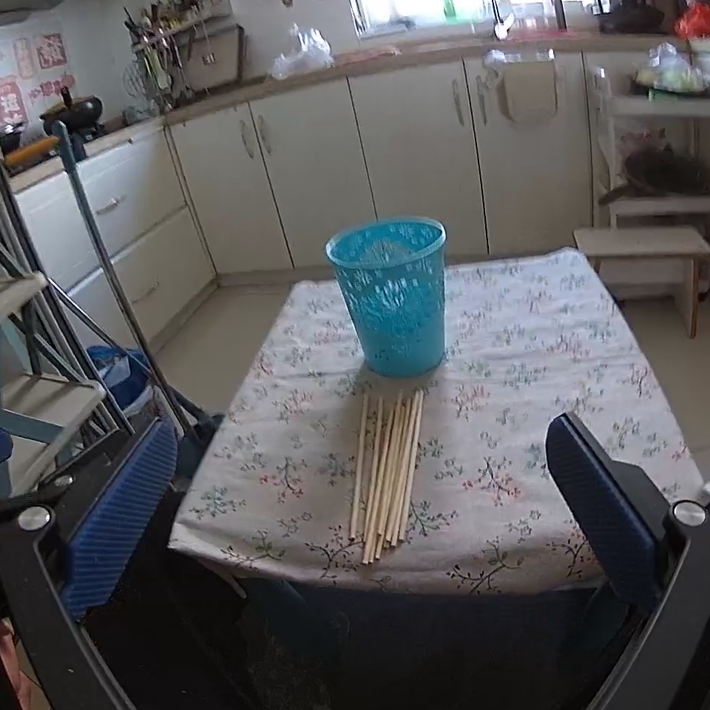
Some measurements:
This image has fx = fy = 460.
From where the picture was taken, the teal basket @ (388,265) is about 46.0 cm away.
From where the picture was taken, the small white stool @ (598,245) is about 106.7 cm away.
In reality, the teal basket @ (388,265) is 11.2 cm wide.
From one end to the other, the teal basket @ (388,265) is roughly 19.3 cm.
